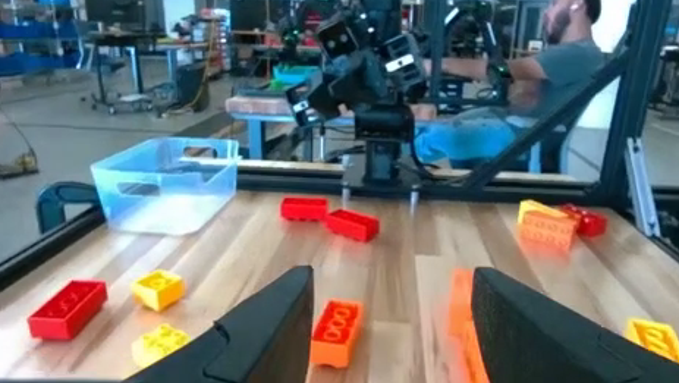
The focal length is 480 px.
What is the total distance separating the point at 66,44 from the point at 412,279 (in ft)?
16.935

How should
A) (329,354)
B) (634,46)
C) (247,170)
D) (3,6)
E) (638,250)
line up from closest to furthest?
(329,354), (638,250), (634,46), (247,170), (3,6)

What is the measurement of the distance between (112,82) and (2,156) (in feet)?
4.829

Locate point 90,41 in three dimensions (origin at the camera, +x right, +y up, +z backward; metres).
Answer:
(-2.276, 1.365, -4.460)

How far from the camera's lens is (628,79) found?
66.6 cm

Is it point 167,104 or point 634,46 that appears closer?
point 634,46

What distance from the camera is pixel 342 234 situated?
24.21 inches

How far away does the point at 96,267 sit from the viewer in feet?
1.715

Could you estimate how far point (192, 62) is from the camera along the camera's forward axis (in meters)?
4.575

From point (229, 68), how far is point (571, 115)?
4.311 m

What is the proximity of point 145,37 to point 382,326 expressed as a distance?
4.736 m

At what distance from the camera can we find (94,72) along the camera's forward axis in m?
5.082

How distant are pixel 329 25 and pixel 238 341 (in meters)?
0.552

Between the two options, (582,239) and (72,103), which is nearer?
(582,239)

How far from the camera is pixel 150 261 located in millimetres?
536

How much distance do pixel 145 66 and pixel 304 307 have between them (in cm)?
530.9

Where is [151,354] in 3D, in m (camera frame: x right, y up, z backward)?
(-0.141, -0.123, -0.357)

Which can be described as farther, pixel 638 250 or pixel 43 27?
pixel 43 27

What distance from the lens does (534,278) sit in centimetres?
51.1

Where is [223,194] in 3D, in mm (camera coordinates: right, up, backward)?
(-167, -5, -698)

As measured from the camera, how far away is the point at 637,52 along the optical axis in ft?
2.135

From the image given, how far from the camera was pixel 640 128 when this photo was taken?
681 mm

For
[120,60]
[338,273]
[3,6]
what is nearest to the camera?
[338,273]
